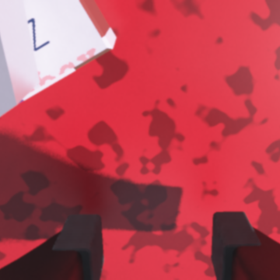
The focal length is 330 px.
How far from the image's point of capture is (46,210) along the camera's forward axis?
11.8cm

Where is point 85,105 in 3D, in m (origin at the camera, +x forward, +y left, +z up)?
(0.104, 0.017, 0.011)

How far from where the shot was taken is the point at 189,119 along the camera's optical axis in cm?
10.6

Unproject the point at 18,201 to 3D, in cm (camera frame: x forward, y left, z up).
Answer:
(11.7, 4.1, -2.1)

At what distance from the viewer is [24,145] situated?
0.108 metres

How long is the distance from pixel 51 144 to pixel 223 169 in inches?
2.28

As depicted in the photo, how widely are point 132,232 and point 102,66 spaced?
0.061 metres

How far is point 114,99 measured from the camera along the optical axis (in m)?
0.103

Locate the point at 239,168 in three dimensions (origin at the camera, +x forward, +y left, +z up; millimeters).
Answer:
(114, -35, -10)

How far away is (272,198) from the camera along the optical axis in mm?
119

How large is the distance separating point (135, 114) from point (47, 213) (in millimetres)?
47

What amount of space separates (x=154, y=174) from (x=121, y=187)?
1.2cm

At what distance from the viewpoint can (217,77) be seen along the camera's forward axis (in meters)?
0.101

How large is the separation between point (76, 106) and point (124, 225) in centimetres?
4.7

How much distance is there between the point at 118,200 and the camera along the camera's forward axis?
0.118m

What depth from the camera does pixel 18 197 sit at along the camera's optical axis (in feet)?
0.381

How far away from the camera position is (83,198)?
11.7 cm
